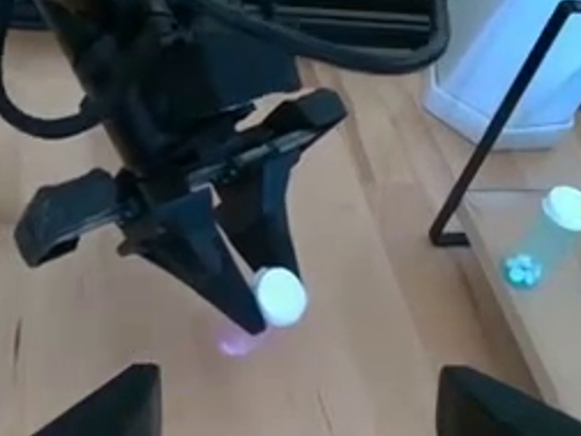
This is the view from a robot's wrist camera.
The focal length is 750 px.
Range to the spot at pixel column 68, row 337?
40.2 cm
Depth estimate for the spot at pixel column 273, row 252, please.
37.9 cm
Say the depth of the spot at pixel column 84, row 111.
36.5 cm
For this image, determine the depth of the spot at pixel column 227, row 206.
39.3 cm
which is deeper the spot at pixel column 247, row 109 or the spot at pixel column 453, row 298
The spot at pixel column 453, row 298
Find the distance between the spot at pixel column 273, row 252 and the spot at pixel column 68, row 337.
12.6 cm
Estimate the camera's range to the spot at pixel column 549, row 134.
62.0 cm
